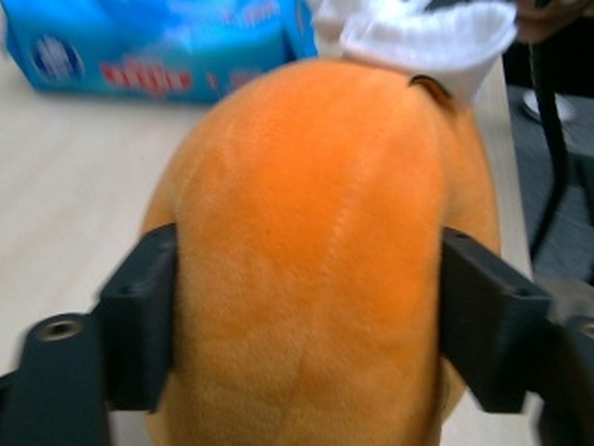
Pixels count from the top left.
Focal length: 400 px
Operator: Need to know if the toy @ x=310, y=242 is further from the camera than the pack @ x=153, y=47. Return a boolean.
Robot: false
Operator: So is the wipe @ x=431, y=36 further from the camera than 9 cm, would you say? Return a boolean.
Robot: true
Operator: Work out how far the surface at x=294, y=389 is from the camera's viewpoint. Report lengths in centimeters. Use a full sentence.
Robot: The range from the camera to the surface at x=294, y=389 is 7.2 cm.
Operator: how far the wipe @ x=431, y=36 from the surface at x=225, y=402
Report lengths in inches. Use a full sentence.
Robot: Between the wipe @ x=431, y=36 and the surface at x=225, y=402, the distance is 4.4 in.
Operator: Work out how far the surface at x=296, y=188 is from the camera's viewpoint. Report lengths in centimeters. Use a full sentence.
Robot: In camera coordinates, the surface at x=296, y=188 has a depth of 7.8 cm.
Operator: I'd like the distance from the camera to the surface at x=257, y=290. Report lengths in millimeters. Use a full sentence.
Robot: The surface at x=257, y=290 has a depth from the camera of 74 mm.
